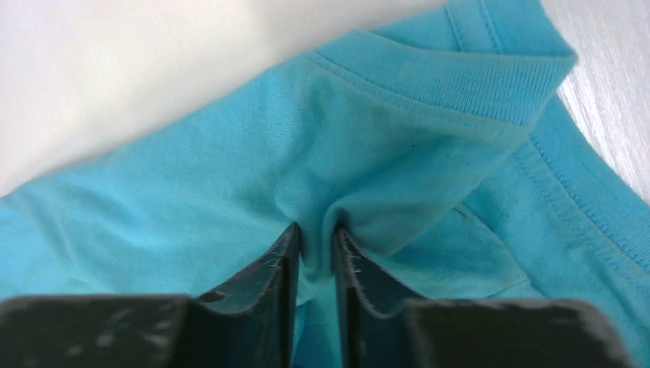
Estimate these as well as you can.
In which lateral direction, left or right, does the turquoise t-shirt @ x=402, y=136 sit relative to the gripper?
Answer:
right
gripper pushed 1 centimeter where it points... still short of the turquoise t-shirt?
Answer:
yes
